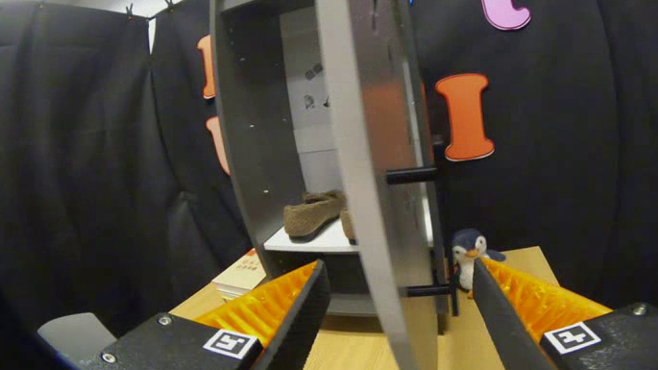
> Of the spot at 295,190 and the spot at 218,44, which has the smaller depth?
The spot at 218,44.
> Check: the spot at 294,8 nearer than 200 centimetres to camera? Reply YES or NO.
YES.
> please estimate depth for the spot at 318,159
Spell it out.
Eighty-two centimetres.
> I need the actual distance from the spot at 495,165 to the spot at 444,323, not the on-screen one. Spell it out.
Fifty-eight centimetres.
> What depth does the camera see the spot at 196,154 at? Spell it out.
One hundred twenty-four centimetres.
> From this vantage point, how far off is the spot at 444,323? Spell it out.
Sixty-three centimetres.
> how about the spot at 495,165, is it farther than 180 centimetres from the camera
Reply YES or NO.
NO.
